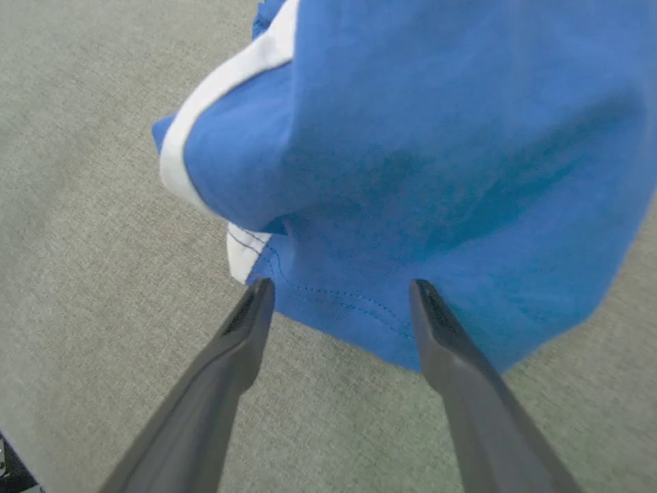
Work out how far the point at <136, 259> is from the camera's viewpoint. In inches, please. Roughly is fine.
7 in

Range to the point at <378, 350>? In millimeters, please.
118 mm

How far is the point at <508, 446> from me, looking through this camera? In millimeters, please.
56 mm

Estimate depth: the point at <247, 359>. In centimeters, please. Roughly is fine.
8 cm

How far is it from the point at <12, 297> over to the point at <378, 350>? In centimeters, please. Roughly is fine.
19 cm

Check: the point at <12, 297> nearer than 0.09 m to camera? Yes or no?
No

